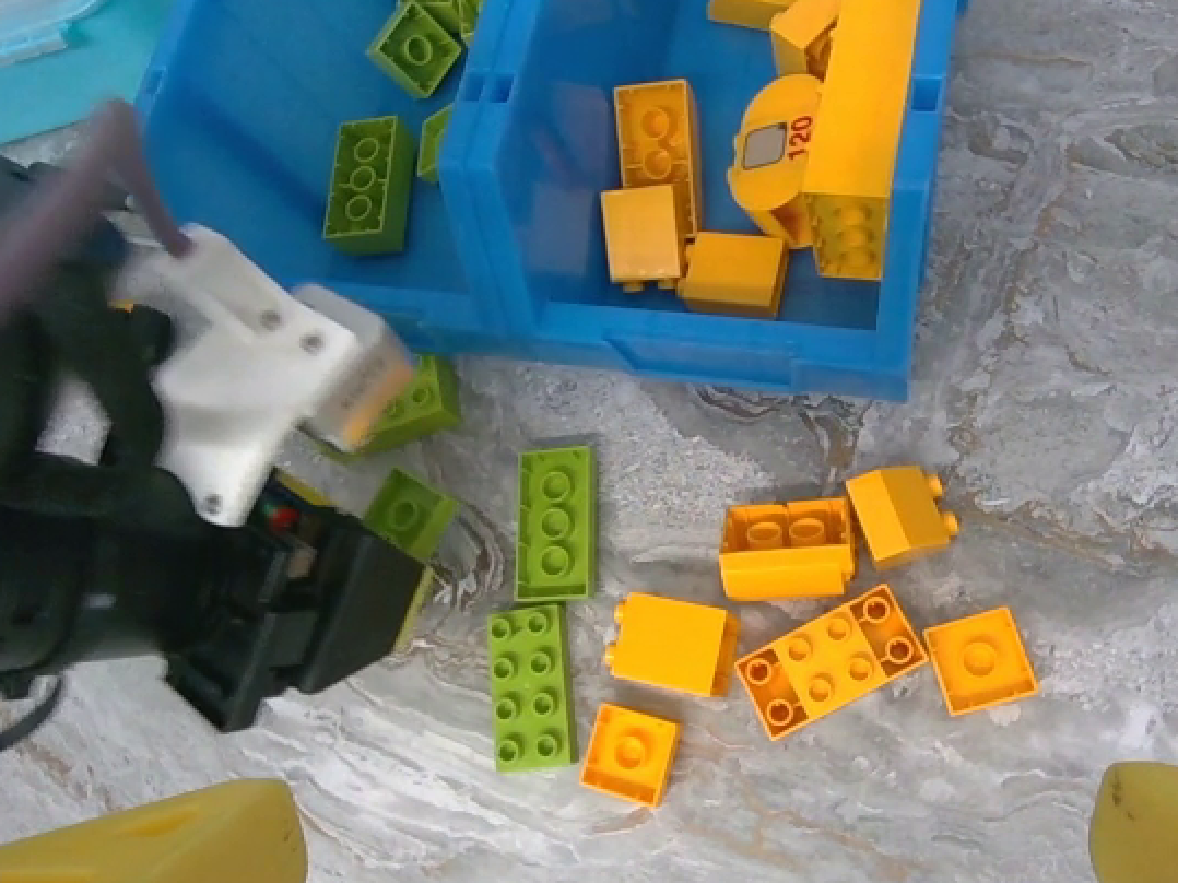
If the robot visits the long orange lego at (862, 645) first and then the green brick at (532, 683), which way does it travel between them, right or left?
Options: left | right
-> left
If the arm must approach the long orange lego at (862, 645) from the side without crossing over the green brick at (532, 683) in the image, should it come from the left or right?
Options: right | left
-> right
